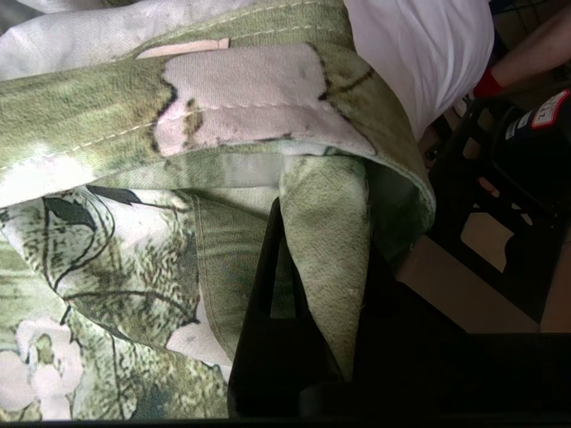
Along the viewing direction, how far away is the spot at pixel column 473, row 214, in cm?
Estimated at 37.1 centimetres.

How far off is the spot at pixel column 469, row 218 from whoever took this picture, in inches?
14.4 inches.

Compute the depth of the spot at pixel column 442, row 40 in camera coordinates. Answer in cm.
I'd estimate 40.6 centimetres.

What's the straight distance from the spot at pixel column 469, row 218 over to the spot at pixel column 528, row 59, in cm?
~104.2 centimetres

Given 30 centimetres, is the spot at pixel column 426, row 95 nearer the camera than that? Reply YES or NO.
NO

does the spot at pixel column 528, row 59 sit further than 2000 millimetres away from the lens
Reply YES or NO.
NO

